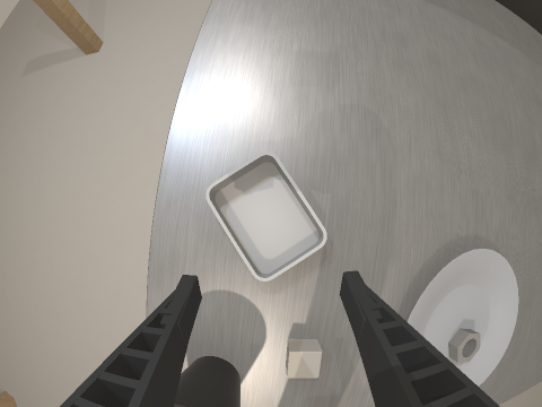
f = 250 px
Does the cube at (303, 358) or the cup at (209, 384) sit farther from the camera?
cube
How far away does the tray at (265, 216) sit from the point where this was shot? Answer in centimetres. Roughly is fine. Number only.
24
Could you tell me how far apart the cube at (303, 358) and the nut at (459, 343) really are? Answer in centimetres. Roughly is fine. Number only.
19
